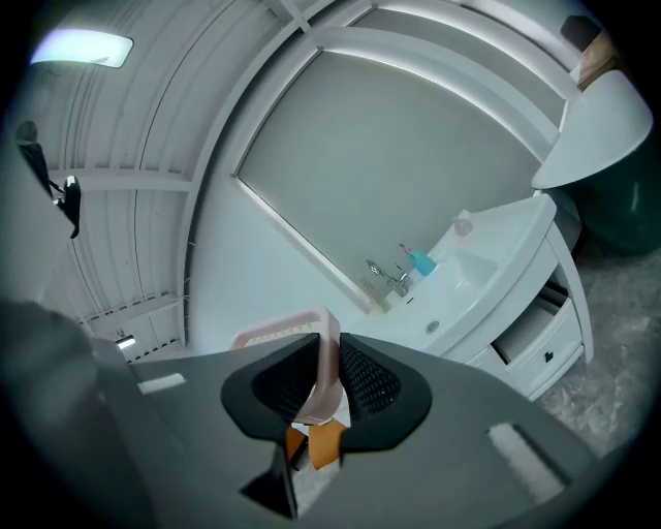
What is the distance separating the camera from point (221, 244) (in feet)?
4.425

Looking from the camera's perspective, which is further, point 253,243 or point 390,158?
point 253,243

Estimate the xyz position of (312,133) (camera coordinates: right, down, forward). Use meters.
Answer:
(-0.135, -0.932, 0.956)

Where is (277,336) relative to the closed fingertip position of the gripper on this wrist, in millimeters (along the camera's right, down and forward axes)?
(-43, 18, 27)

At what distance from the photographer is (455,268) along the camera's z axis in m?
0.519

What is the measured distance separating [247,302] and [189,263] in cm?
144.8

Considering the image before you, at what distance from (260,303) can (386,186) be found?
1.291m

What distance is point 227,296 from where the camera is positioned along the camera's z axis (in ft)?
4.808

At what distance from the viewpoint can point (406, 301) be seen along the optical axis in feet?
2.292

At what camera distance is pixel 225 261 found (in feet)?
4.478

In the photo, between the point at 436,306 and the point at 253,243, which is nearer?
the point at 436,306

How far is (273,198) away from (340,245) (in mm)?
693

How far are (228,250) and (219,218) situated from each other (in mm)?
341

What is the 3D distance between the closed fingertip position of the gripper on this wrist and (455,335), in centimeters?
35.3

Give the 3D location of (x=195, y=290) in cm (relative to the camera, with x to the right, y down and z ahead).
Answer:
(-204.8, 46.2, 190.3)

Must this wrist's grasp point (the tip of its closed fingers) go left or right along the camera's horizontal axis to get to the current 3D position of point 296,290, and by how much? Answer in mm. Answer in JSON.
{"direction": "left", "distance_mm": 225}

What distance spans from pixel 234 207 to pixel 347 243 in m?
1.010

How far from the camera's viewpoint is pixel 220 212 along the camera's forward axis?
1.282 metres

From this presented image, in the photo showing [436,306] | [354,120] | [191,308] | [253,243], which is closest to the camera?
[436,306]

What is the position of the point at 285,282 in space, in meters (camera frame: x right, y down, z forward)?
(-0.320, 0.157, 1.072)

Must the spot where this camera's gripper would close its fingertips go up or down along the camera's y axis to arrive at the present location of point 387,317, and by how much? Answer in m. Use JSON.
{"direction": "down", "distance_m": 0.242}

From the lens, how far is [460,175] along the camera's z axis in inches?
26.16

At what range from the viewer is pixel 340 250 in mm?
1045

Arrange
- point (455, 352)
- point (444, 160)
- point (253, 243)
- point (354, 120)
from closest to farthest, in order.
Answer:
1. point (455, 352)
2. point (444, 160)
3. point (354, 120)
4. point (253, 243)

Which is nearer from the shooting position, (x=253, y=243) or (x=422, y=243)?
(x=422, y=243)

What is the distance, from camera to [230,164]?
121.6 centimetres

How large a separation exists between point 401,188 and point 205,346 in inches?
153.92
